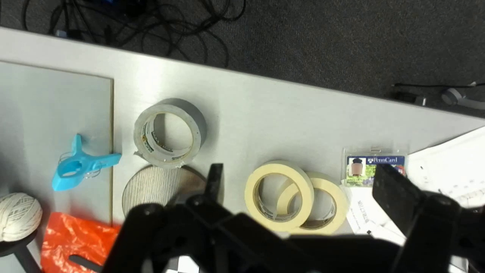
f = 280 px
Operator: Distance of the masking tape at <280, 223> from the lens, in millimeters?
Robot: 456 mm
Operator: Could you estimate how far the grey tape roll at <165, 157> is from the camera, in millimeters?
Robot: 445 mm
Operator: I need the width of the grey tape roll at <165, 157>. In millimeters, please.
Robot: 102 mm
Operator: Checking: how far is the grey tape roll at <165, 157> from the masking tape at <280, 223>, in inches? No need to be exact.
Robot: 8 in
